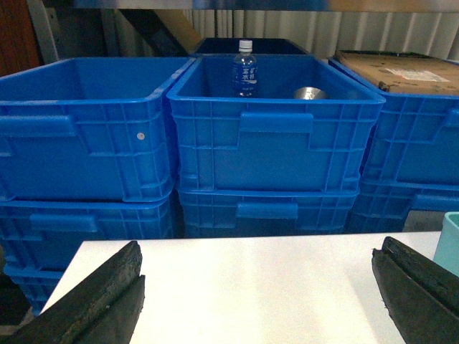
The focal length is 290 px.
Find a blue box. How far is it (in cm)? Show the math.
Position in the image: (275, 141)
Edges: (175, 121), (374, 124)
Size in the image = sqrt((374 - 175)^2 + (124 - 121)^2) = 199 px
Actual size: about 29.3 cm
Depth = focal length * actual size / size in the image = 290 * 29.3 / 199 = 42.7 cm
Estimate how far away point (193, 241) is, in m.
0.456
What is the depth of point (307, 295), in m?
0.372
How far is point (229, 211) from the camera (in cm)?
50.3
